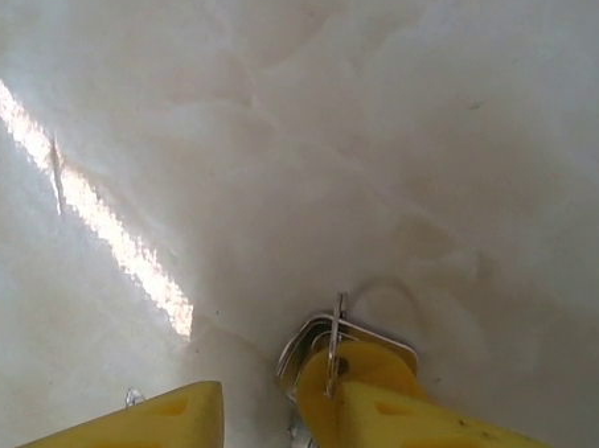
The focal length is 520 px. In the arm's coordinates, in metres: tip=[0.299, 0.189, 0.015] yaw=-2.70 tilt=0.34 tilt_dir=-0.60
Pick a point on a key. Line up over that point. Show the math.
Key: pixel (335, 341)
Where the gripper would land: (287, 391)
Error right in the image ≈ 0.009 m
Error up in the image ≈ 0.011 m
Image right, in the arm's axes = (cos(yaw), sin(yaw)) = (cos(-2.70), sin(-2.70)) = (-0.904, -0.427)
Image up, in the arm's axes = (-sin(yaw), cos(yaw)) = (0.427, -0.904)
Move = error right · image right + error up · image up = 0.009 · (-0.904, -0.427) + 0.011 · (0.427, -0.904) = (-0.003, -0.014) m
Target = tip + move = (0.299, 0.189) + (-0.003, -0.014) = (0.296, 0.175) m
Length of the move = √((-0.003)² + (-0.014)²) = 0.014 m
Lined up before moving (within 0.02 m)? 0.014 < 0.02, so yes
